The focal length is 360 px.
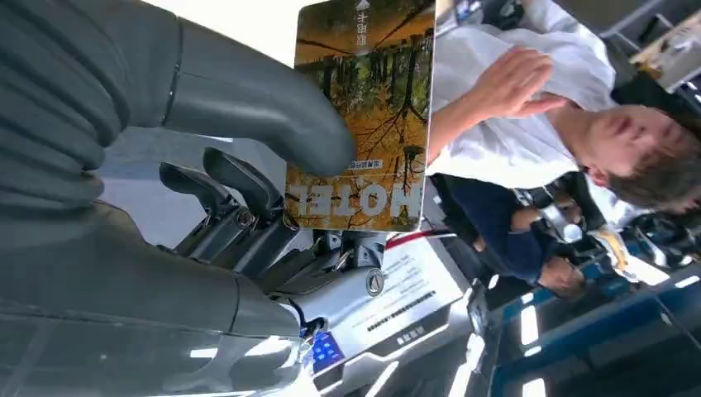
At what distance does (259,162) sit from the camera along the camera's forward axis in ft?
5.21

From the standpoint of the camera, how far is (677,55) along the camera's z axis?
2103 mm

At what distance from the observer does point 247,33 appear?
409mm

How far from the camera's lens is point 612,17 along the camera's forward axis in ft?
0.90

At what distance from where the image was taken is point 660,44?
6.635 feet

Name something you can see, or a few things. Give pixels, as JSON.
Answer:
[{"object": "card", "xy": [368, 108]}]

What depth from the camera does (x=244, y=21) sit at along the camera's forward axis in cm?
39.5

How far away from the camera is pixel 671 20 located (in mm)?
2019
